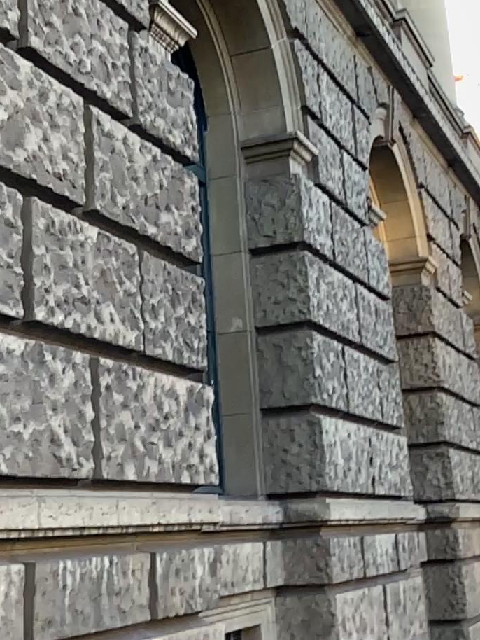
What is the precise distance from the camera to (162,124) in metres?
4.92

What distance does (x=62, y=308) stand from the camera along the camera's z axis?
389 cm

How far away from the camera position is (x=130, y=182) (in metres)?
4.54

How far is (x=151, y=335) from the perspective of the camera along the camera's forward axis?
456cm

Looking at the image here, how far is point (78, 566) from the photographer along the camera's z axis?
150 inches
